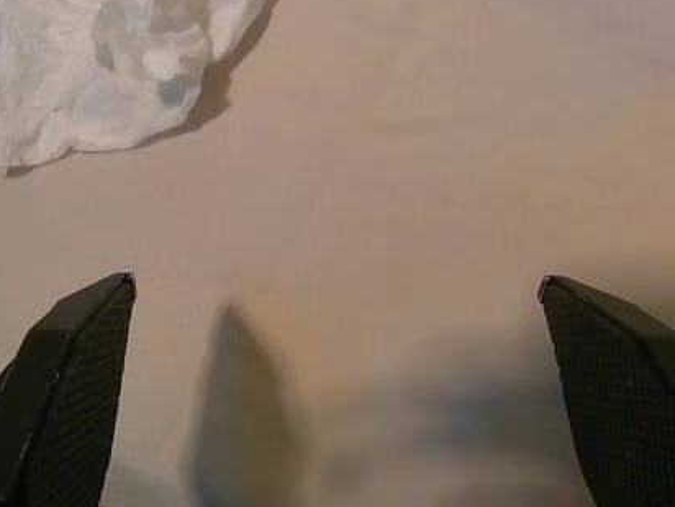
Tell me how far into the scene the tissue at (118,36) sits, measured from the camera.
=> 14.4 cm
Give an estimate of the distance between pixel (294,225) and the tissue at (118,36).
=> 5.9 cm
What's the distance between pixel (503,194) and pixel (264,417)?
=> 6.4 cm
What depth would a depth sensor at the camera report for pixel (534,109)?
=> 13.8 cm
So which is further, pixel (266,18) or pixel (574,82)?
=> pixel (266,18)
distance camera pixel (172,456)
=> 13.0 cm
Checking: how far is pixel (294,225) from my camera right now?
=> 14.3 cm
